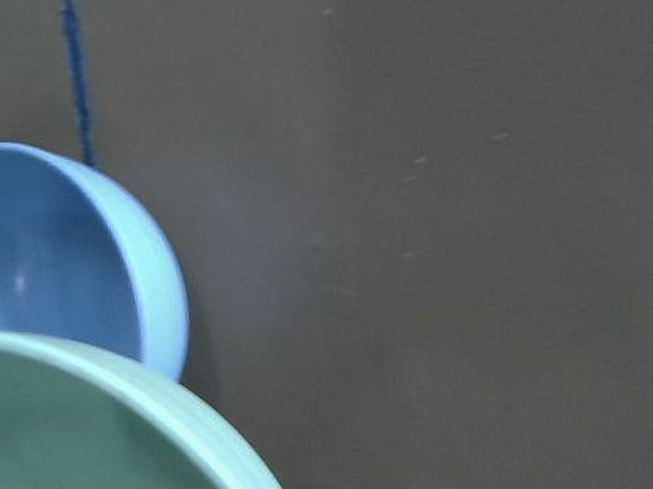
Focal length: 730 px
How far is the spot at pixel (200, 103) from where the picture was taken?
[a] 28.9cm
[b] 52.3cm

[a] 28.9cm

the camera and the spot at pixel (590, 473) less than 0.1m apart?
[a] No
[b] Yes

[a] No

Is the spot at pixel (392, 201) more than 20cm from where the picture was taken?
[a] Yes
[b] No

[a] Yes

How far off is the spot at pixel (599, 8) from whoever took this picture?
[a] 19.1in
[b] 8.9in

[b] 8.9in

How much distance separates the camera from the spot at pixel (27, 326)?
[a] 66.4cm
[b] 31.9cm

[b] 31.9cm

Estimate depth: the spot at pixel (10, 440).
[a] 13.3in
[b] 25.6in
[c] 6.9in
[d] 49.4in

[c] 6.9in

